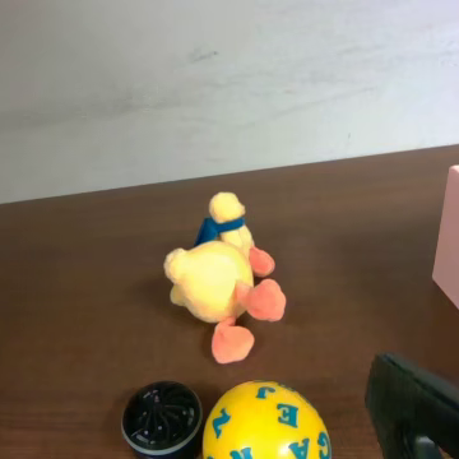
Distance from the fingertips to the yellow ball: fourteen centimetres.
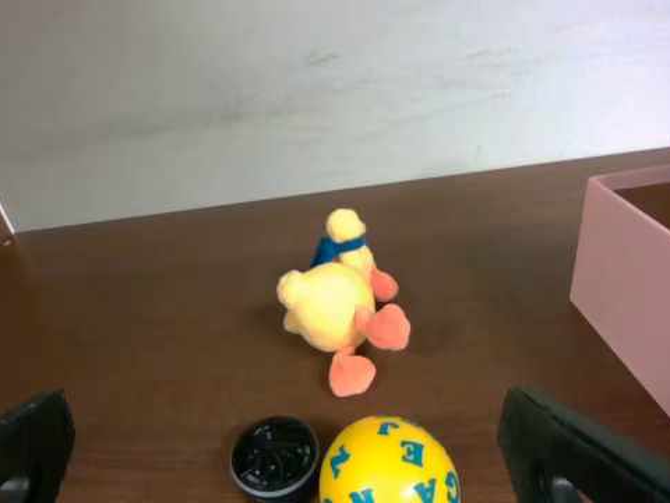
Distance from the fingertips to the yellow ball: fourteen centimetres.
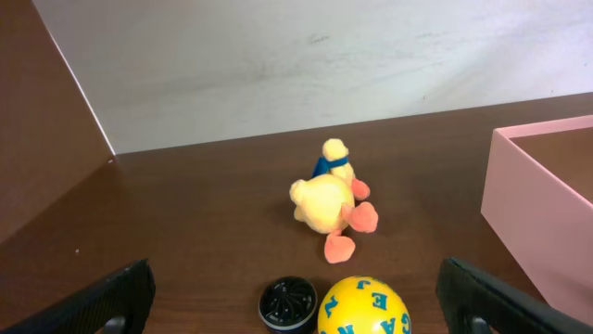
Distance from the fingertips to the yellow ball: fourteen centimetres.
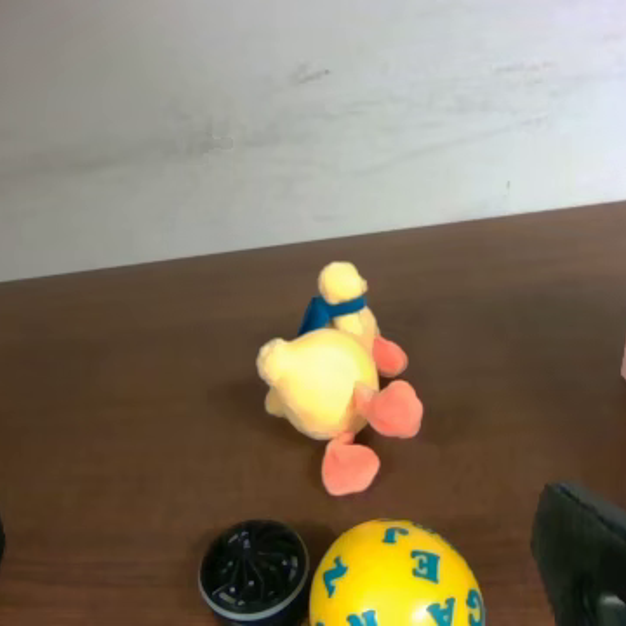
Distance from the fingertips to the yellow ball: fourteen centimetres.
